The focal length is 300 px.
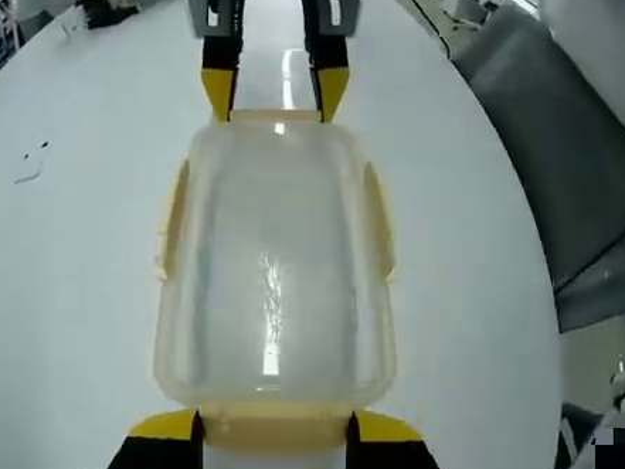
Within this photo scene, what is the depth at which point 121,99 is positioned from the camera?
0.983ft

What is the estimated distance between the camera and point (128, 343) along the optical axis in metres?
0.18

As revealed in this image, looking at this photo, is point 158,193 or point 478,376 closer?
point 478,376

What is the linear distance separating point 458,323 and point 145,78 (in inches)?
17.85

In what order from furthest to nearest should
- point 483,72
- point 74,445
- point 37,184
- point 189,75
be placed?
point 483,72 > point 189,75 > point 37,184 > point 74,445

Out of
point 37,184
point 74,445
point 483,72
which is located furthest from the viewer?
point 483,72

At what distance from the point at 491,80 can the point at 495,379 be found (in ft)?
1.47

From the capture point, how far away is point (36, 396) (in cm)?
14.3

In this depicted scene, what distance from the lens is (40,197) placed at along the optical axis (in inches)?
9.00

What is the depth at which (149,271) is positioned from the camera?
0.675ft

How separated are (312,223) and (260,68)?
0.24 m

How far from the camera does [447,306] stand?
21.6cm

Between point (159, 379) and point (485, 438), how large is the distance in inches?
10.20

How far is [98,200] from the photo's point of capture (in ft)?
0.76

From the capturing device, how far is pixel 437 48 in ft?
1.40

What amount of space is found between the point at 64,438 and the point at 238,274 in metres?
0.20

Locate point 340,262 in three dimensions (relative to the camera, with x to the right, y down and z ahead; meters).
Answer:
(0.019, 0.019, 0.200)

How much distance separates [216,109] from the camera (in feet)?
0.58

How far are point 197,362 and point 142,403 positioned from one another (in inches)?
2.54

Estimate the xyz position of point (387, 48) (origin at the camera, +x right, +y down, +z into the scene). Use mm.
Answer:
(124, -290, 392)

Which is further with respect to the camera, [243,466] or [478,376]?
[478,376]

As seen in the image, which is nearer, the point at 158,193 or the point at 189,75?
the point at 158,193

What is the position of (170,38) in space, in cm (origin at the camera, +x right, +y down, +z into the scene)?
(-21.7, -33.6, 37.9)
